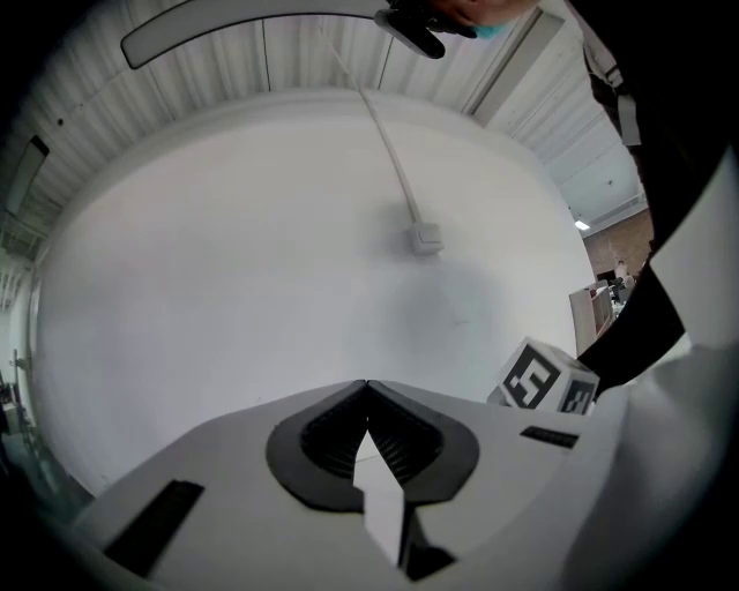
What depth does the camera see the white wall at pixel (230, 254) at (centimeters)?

39.0 cm

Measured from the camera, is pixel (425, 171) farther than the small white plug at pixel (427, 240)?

Yes

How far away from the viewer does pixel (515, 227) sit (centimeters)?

62.4 cm

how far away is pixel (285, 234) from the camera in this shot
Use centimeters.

42.8 cm

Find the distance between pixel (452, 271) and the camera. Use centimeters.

49.9 cm

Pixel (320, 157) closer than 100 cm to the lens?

Yes

